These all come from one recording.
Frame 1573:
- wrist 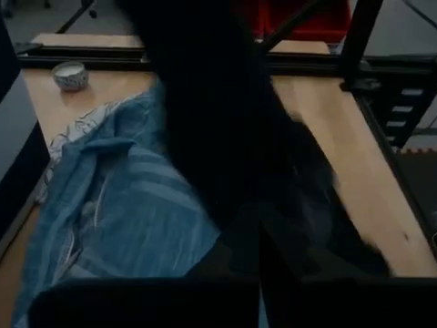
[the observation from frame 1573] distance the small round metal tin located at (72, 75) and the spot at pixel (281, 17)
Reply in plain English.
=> The distance is about 64.9 inches.
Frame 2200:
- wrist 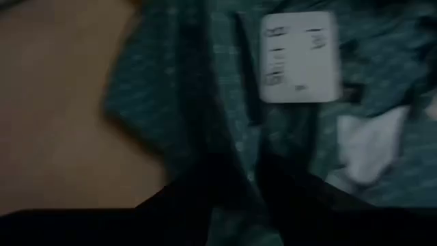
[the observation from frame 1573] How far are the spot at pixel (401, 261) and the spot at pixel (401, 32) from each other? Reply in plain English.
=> Approximately 125.0 inches.
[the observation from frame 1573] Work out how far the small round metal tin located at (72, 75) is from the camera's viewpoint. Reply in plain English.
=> The camera is 22.3 inches from the small round metal tin located at (72, 75).
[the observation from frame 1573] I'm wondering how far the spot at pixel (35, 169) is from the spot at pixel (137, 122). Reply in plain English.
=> 6.0 inches
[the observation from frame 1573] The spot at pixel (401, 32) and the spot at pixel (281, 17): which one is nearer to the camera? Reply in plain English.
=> That's the spot at pixel (281, 17).
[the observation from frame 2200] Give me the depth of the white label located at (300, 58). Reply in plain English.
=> It's 4.2 inches away.
